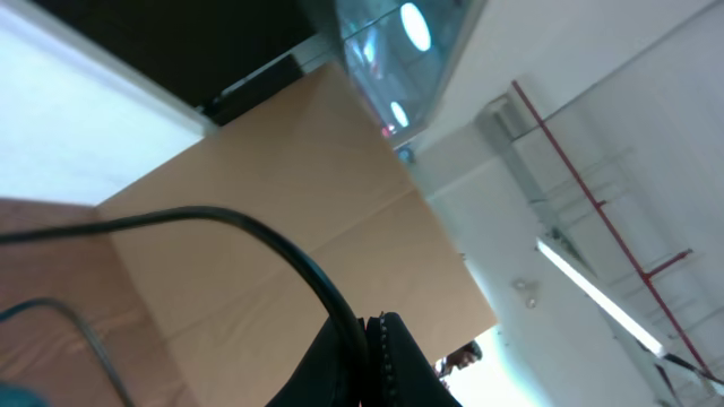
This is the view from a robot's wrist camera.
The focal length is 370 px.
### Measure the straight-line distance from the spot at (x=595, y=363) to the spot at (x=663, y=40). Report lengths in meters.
2.792 meters

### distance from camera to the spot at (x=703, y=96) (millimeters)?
2428 millimeters

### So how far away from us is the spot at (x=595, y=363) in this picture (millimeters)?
3426 millimeters

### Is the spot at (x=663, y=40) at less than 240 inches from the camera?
Yes

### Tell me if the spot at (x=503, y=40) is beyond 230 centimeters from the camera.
No

